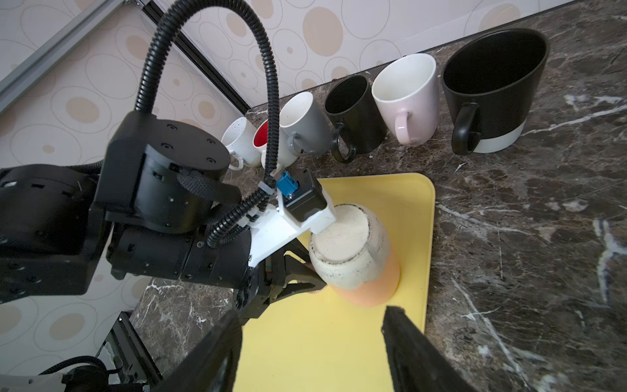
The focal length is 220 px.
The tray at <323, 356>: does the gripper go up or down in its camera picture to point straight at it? Down
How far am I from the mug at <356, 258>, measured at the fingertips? 118 millimeters
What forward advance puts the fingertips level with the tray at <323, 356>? 98 millimeters
